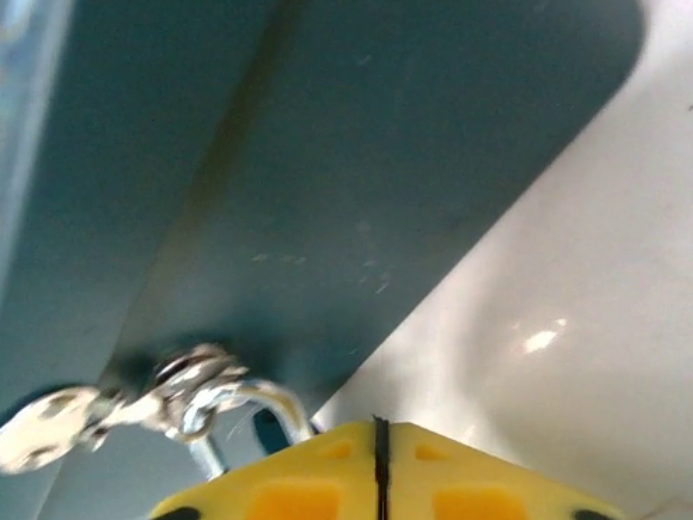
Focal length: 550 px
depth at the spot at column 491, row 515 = 7 centimeters.
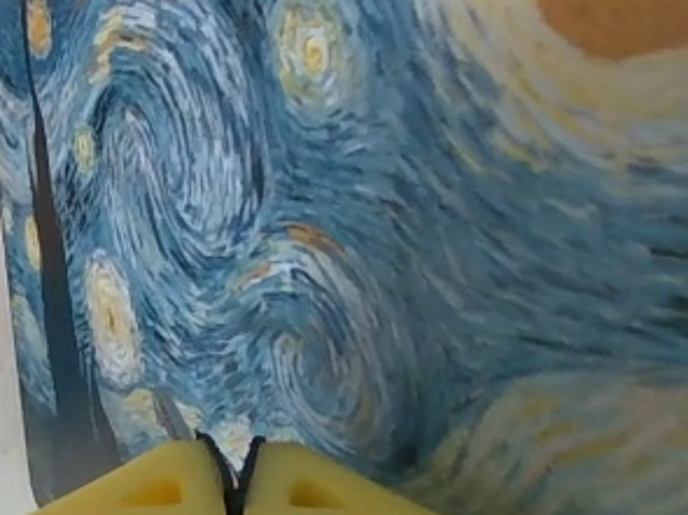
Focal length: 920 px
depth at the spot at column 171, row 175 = 12 centimeters.
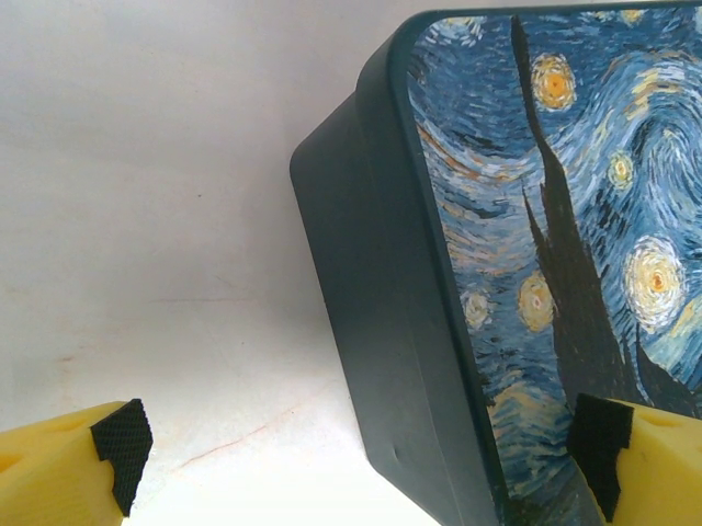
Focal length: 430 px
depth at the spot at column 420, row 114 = 8 centimeters.
